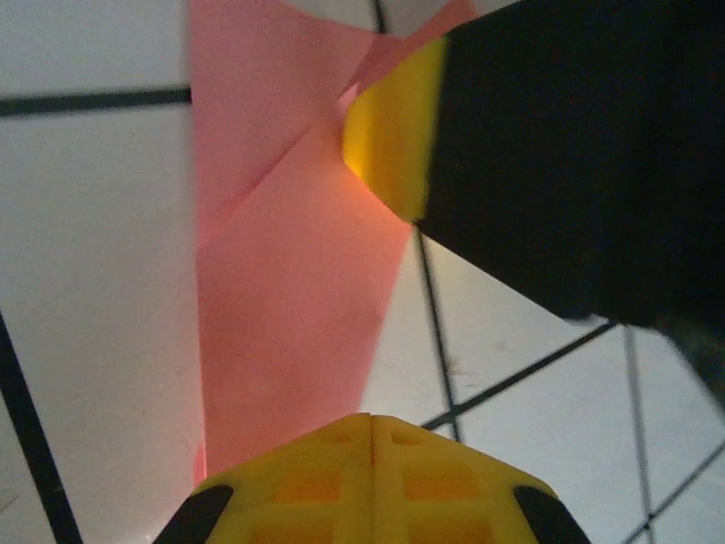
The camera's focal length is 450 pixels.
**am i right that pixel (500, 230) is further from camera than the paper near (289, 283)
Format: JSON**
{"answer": false}

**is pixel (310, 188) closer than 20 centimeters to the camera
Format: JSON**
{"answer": true}

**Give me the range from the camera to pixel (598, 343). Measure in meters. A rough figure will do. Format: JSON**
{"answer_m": 0.18}

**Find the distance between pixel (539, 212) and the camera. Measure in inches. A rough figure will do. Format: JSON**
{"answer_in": 3}

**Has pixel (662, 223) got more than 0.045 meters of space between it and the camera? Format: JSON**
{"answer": true}

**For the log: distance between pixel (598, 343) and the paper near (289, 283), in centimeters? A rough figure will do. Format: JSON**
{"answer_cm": 13}

